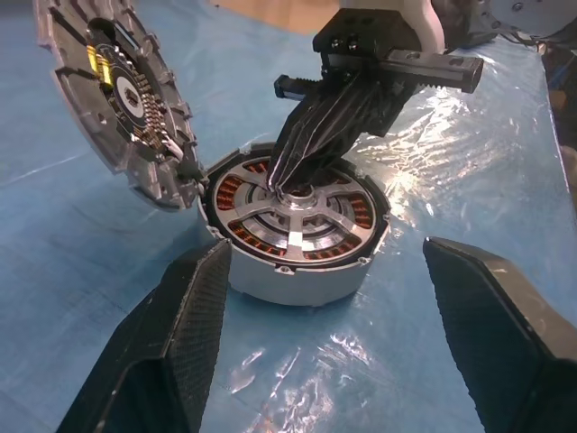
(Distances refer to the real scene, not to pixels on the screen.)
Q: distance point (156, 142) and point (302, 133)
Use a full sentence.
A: The distance separating point (156, 142) and point (302, 133) is roughly 6.4 cm.
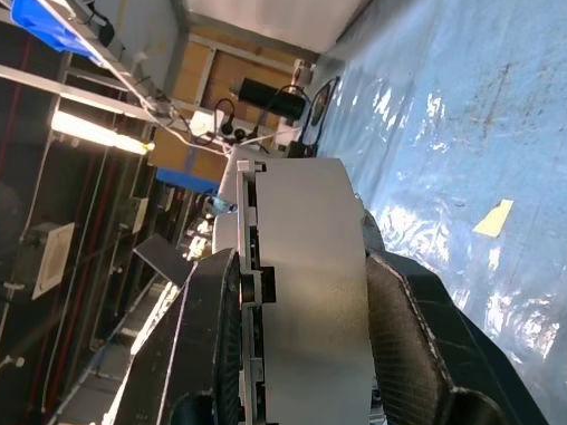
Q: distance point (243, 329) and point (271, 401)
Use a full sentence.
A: The distance separating point (243, 329) and point (271, 401) is roughly 1.7 cm.
